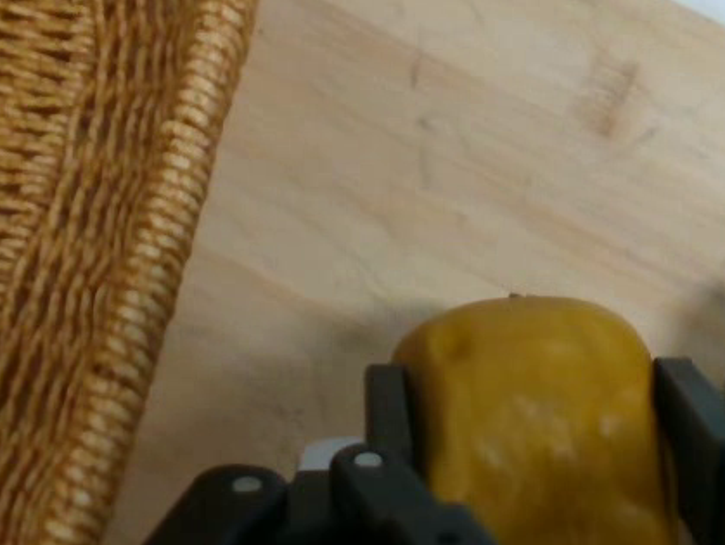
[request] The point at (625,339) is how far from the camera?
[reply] 7.4 in
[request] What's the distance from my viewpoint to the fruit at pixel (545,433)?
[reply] 6.7 in
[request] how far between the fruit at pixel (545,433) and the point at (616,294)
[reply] 3.6 in
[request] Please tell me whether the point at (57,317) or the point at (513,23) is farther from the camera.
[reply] The point at (513,23)
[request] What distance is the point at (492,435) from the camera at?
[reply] 6.7 in
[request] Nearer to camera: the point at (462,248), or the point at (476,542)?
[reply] The point at (476,542)
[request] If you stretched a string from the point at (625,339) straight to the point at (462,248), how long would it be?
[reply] 2.8 in
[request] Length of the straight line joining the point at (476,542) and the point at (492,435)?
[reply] 2.2 in
